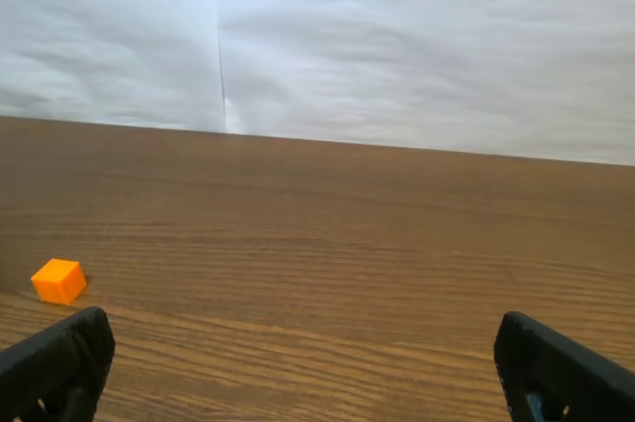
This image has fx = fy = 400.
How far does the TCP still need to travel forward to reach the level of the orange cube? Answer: 180 millimetres
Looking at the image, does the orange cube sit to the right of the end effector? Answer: no
